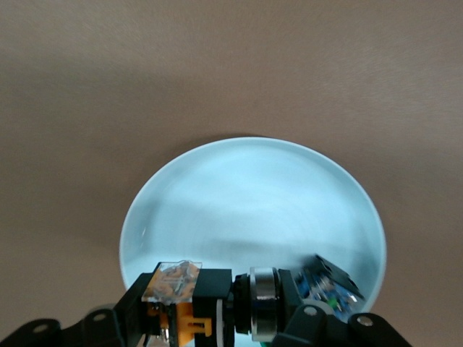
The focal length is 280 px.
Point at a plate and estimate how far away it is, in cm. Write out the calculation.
Pixel: (239, 204)
Edges: (131, 206), (383, 231)
Size in the image = √((383 - 131)² + (231 - 206)²) = 253 px
Actual size ≈ 16.7 cm
Distance from the camera = focal length · actual size / size in the image = 280 · 16.7 / 253 = 18.5 cm
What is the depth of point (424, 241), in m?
0.21
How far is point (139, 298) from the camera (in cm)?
13.0
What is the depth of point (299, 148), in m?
0.17
